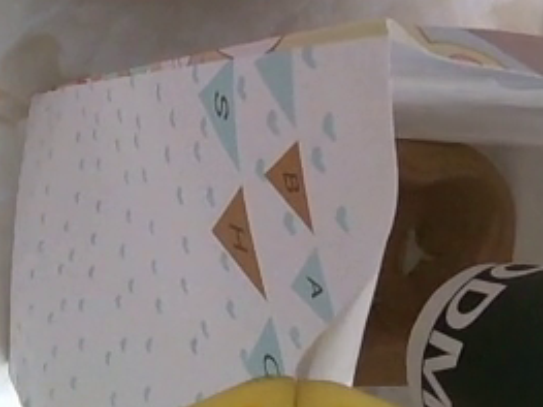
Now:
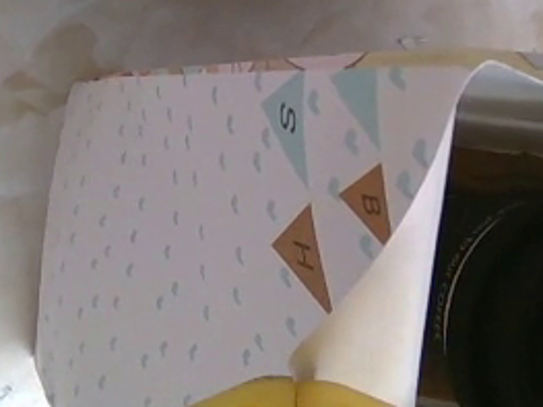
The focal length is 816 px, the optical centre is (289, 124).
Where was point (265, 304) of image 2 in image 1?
[205, 295]
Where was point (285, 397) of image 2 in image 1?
on the gripper
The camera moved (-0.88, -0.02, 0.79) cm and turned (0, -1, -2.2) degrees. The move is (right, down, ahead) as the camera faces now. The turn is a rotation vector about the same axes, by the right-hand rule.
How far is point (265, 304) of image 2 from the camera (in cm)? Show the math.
Same point in image 1: (205, 295)
Lens distortion: small
Without the rotation = (205, 295) rotated by (0, 1, 2.2) degrees = (213, 292)
Parallax in x = 213 − 265 = -52 px
Pixels from centre = 213 − 289 = -76 px
Depth = (focal length × move right − pixels from centre × move ahead) ÷ parallax = (816 × (-0.88) − (-76) × 0.79) ÷ (-52) = (-718.08 − (-60.04)) ÷ (-52) = -658.04 ÷ (-52) = 12.7 cm
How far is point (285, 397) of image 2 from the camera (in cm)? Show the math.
Same point in image 1: it moves with the camera, so can't triangulate
Estimated depth ≈ 8.5 cm
